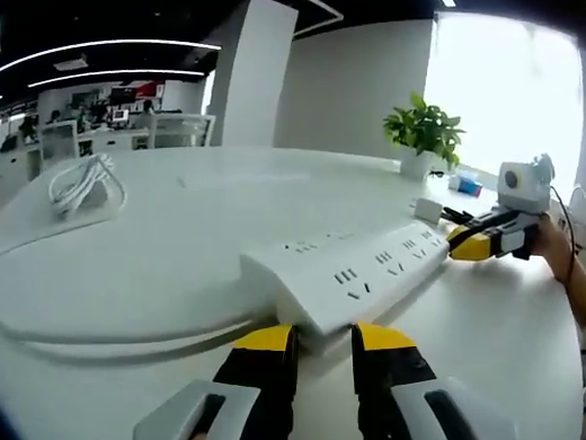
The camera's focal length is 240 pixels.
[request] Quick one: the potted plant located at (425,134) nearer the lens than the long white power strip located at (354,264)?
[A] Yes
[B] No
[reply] B
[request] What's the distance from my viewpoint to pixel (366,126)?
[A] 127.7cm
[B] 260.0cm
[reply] B
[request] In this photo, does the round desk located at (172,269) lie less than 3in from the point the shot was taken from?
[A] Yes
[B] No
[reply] B
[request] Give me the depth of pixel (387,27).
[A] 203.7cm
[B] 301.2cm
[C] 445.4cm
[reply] A
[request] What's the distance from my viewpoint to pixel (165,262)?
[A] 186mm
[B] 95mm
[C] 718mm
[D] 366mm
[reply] A
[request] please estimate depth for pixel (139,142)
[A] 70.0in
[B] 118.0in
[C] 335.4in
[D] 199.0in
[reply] A
